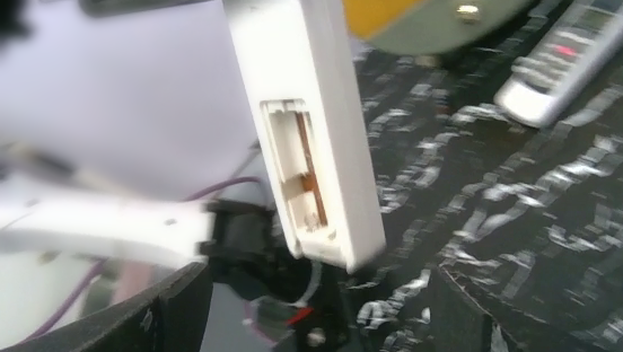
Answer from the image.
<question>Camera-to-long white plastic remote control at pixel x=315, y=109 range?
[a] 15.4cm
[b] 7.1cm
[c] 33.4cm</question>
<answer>a</answer>
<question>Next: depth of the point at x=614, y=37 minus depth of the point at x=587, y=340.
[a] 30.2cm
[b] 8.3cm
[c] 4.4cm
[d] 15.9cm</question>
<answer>b</answer>
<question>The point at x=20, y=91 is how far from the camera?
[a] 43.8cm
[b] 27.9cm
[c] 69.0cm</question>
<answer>c</answer>
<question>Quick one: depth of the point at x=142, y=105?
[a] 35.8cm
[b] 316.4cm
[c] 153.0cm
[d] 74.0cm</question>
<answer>d</answer>
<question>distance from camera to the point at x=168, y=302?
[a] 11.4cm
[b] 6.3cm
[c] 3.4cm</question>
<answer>a</answer>
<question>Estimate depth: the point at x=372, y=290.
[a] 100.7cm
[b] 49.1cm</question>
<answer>b</answer>
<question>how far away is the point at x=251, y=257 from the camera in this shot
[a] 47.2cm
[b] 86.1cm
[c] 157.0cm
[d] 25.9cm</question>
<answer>a</answer>
